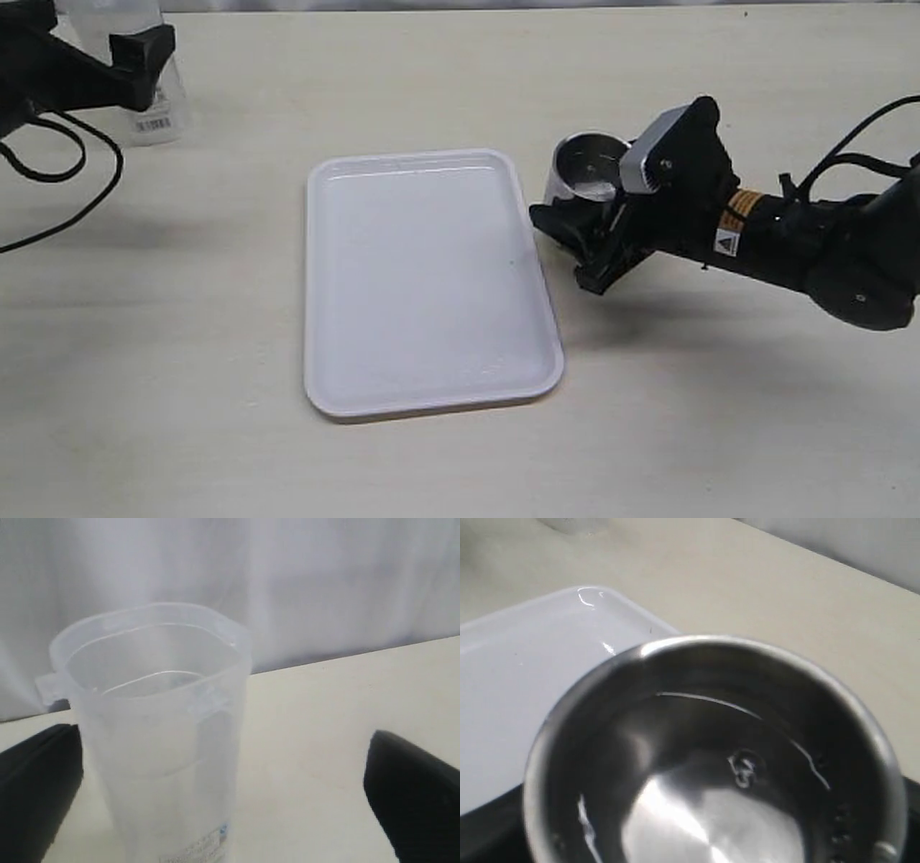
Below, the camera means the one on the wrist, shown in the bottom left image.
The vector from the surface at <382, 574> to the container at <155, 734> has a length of 39.3 cm.
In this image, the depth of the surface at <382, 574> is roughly 42.6 cm.
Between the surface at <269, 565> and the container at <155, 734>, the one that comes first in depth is the container at <155, 734>.
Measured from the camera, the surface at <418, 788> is 8.1 cm away.
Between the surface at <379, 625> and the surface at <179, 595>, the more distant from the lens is the surface at <379, 625>.
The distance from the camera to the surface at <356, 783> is 29.7 cm.
